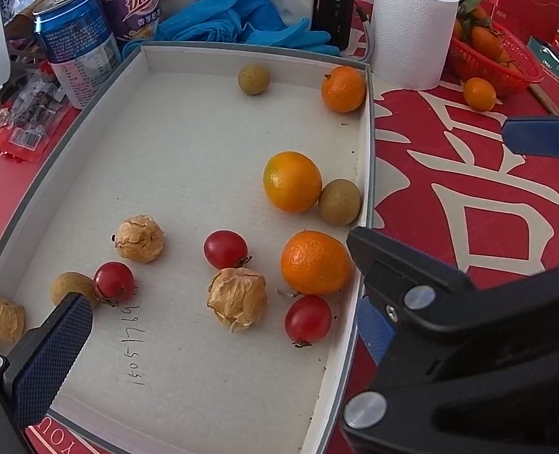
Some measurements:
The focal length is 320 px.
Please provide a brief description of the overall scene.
A pale, shallow tray holding orange citrus fruits, small red tomatoes, round brown items and papery tan husks rests on a red surface with pale designs. Behind it are drink cans, blue gloves, a white roll and a red basket of orange fruits. Dark gripper parts are visible at the left and right edges of the view.
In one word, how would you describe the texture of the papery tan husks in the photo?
Wrinkled
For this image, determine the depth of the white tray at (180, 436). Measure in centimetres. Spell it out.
Thirteen centimetres
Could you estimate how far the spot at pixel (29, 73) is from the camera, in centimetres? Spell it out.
Twenty-three centimetres
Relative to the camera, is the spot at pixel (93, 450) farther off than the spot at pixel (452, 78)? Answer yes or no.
No
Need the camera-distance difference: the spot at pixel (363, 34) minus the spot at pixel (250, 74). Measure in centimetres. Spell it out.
Eight centimetres
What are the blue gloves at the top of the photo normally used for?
Protecting the hands
